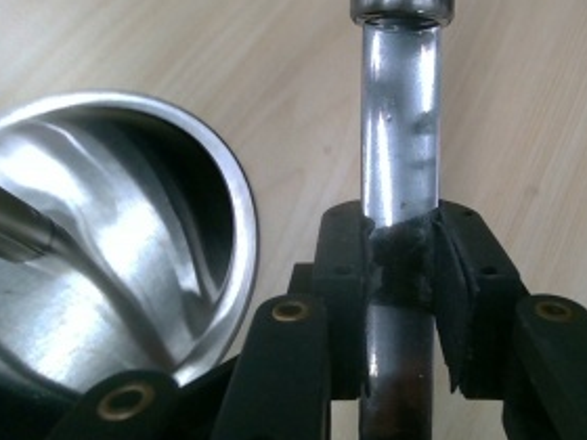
1. Give the 3D distance separating pixel (45, 202) and the spot @ (399, 137).
15.2 centimeters
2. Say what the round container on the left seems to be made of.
It seems to be made of shiny metal, probably stainless steel.
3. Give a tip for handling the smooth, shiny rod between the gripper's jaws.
Hold it firmly, since its smooth surface could slip.
4. Farther one, pixel (45, 202) or the spot @ (399, 137)?
pixel (45, 202)
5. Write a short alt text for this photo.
Black gripper around a shiny rod beside a round container
6. For this image, determine the depth of pixel (235, 191).
18.3 centimeters
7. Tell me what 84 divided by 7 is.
12
